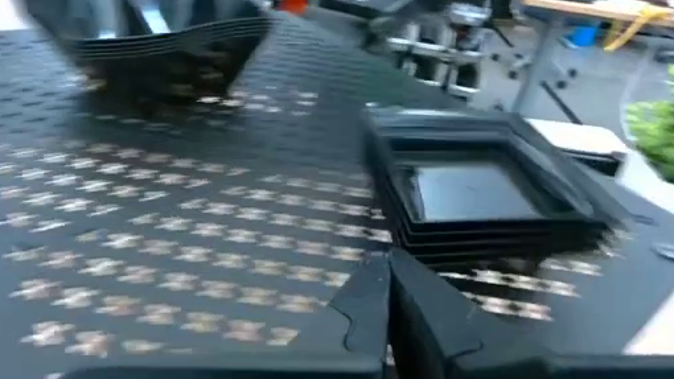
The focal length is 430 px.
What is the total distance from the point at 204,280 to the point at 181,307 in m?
0.011

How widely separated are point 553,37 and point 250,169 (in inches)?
92.34

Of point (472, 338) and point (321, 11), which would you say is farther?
point (321, 11)

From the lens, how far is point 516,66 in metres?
3.136

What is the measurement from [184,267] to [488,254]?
0.296 ft

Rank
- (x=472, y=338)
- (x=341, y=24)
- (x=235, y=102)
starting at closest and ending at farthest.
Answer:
(x=472, y=338) < (x=235, y=102) < (x=341, y=24)

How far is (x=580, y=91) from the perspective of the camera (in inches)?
114.81

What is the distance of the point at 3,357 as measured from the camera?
9.8cm

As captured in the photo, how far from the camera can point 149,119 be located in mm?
194

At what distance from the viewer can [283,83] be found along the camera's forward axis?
9.59 inches

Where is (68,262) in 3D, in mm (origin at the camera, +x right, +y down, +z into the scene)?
(-78, 21, 124)

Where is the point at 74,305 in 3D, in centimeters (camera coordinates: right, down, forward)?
(-6.9, 3.1, 11.2)

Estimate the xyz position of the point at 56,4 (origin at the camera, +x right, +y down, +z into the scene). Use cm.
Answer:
(-13.2, -8.7, 20.0)

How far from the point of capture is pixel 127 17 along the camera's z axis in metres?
0.226

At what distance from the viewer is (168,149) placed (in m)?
0.176

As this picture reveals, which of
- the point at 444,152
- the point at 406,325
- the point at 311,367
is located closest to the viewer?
the point at 311,367

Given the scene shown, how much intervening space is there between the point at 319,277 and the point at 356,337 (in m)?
0.070

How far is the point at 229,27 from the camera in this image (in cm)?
18.8

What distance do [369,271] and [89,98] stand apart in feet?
0.584

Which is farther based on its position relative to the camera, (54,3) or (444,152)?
(54,3)

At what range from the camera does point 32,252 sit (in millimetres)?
124

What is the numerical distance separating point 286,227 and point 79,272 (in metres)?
0.063

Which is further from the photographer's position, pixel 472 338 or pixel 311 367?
pixel 472 338
